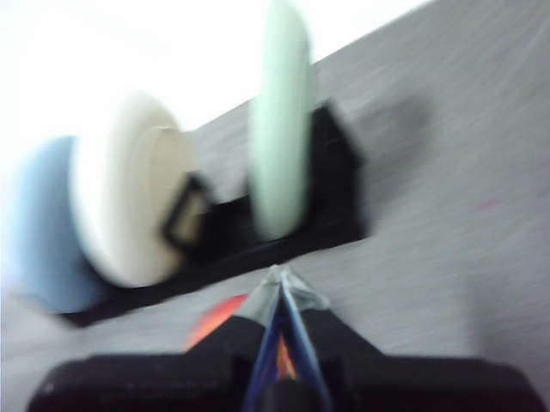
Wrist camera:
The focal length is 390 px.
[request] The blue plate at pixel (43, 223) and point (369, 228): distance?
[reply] Around 30.2 cm
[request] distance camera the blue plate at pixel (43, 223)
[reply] Around 36.9 cm
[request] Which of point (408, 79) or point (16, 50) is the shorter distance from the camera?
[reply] Point (408, 79)
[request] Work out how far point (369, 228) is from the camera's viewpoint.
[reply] Around 32.3 cm
